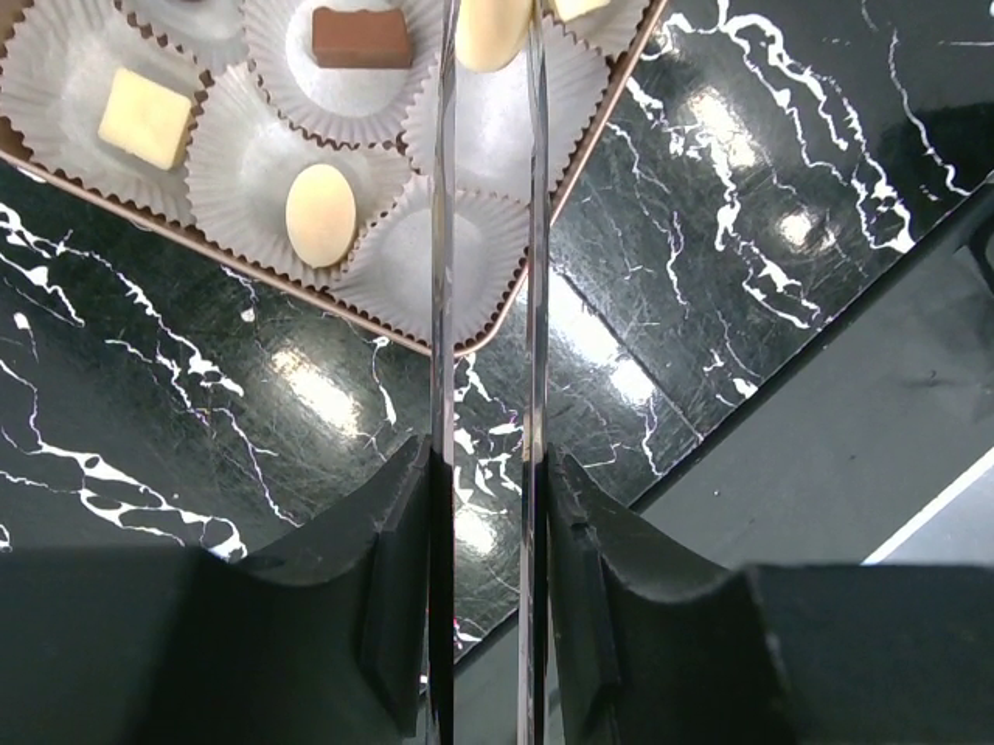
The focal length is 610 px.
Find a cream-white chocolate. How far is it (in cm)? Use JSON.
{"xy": [319, 200], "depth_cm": 23.5}
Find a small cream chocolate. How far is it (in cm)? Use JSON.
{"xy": [146, 117], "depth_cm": 21.7}
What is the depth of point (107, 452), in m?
0.266
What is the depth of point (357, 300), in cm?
23.7
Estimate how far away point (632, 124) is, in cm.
26.4
